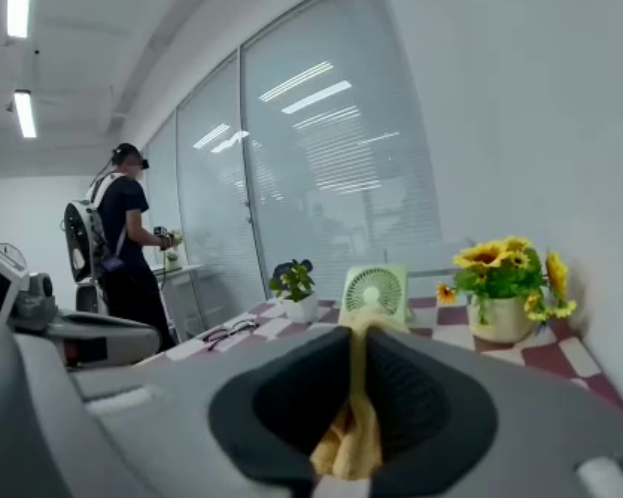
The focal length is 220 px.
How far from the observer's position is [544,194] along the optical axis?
0.492m

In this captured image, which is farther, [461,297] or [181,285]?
[181,285]

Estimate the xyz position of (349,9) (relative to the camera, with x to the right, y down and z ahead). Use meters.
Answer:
(0.132, -1.241, 0.779)

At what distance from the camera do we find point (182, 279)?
6.829ft

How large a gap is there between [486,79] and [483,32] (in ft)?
0.733

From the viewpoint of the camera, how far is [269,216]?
1334 millimetres

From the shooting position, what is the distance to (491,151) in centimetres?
57.4

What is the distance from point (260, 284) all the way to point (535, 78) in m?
1.765

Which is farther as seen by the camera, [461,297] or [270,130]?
[270,130]

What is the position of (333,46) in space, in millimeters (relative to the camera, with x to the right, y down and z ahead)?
(64, -1029, 883)

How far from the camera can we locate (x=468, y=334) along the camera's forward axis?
0.317m

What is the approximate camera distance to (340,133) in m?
0.955

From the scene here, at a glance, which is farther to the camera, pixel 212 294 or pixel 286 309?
pixel 212 294

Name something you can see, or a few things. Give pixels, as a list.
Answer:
- cloth (349, 445)

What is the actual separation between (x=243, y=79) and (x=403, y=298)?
1.690 m

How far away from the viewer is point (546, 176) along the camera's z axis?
475mm

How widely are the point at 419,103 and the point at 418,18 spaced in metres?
0.430

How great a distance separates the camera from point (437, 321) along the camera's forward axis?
0.395 metres
